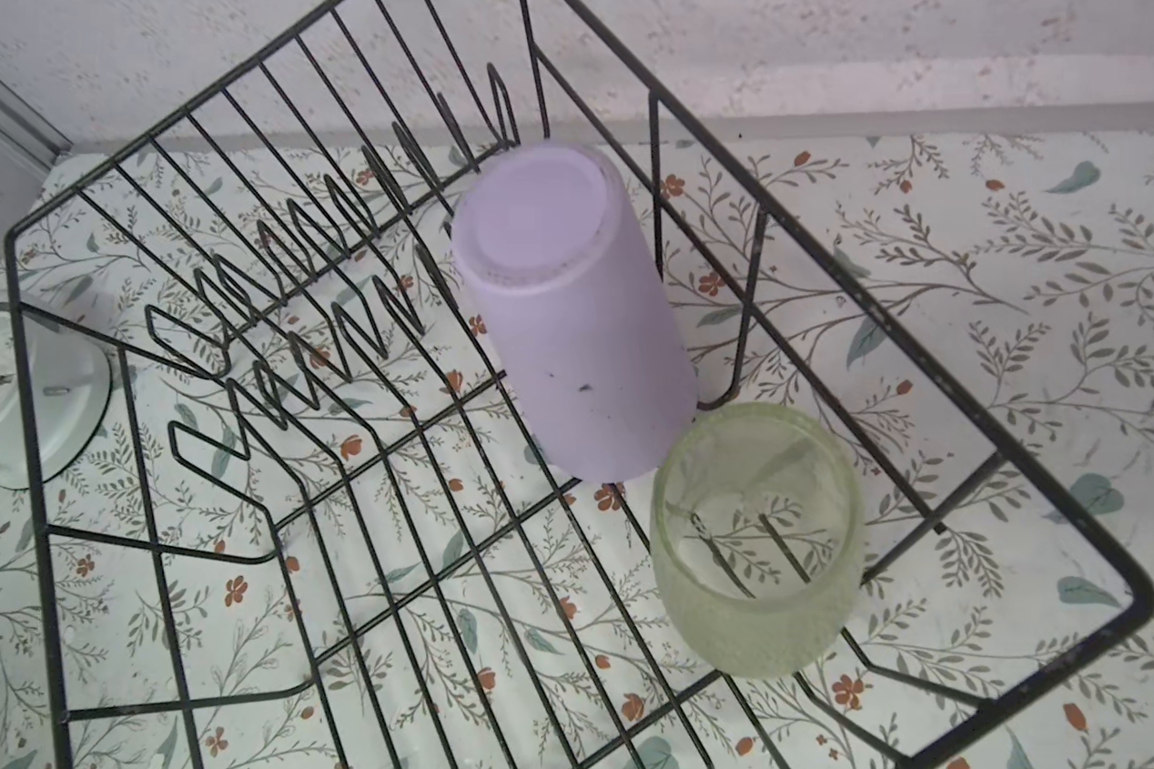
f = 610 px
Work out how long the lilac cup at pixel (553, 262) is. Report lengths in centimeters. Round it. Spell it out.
fourteen centimetres

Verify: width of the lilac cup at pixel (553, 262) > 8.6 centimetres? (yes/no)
no

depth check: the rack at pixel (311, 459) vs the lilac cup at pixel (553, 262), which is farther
the rack

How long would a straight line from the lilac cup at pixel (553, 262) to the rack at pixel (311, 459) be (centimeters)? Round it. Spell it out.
twenty-six centimetres

